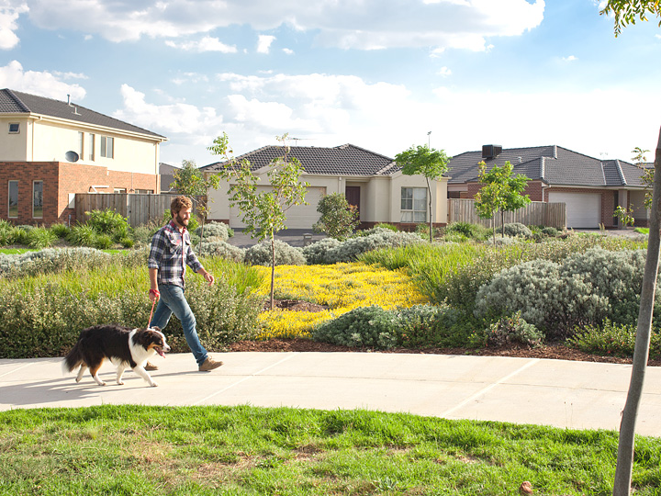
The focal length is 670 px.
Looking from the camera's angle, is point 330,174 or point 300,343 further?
point 330,174

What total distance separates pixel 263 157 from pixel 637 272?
29.3 meters

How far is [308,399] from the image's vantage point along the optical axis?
5847 millimetres

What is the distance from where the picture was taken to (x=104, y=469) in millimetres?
4189

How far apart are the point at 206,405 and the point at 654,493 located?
352 cm

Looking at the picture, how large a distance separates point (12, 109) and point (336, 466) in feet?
115

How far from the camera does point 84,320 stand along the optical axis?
848 cm

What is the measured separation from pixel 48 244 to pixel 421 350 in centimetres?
2075

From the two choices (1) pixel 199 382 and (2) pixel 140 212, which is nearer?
(1) pixel 199 382

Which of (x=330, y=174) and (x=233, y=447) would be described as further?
(x=330, y=174)

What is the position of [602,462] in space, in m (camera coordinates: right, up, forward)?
(1.68, -1.32, 4.06)

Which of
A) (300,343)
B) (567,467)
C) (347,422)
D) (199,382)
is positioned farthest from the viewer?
(300,343)

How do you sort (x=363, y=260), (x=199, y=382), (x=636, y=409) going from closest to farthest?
(x=636, y=409)
(x=199, y=382)
(x=363, y=260)

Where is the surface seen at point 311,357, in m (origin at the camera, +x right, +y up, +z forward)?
(-0.21, -1.25, 7.63)

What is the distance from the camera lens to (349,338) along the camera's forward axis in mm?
8256

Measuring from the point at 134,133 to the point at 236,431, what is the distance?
126ft

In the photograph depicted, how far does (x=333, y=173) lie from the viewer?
116 feet

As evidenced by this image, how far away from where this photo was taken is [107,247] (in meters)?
25.6

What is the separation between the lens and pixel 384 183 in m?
35.8

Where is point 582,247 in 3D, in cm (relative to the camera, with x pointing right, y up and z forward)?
(418, 1, 1092)

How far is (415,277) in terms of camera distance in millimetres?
12627

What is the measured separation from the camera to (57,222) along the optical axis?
107 ft

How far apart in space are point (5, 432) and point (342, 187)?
3079 centimetres
